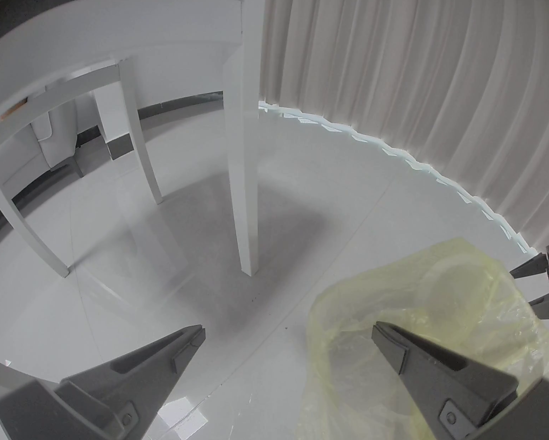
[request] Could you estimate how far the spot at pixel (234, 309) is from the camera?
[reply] Approximately 30.3 centimetres
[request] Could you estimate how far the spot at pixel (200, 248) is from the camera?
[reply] Approximately 39.5 centimetres
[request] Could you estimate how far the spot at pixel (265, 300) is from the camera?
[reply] Approximately 32.1 centimetres
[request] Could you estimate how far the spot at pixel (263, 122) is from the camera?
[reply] Approximately 113.0 centimetres
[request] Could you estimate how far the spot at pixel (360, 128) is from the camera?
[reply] Approximately 107.1 centimetres
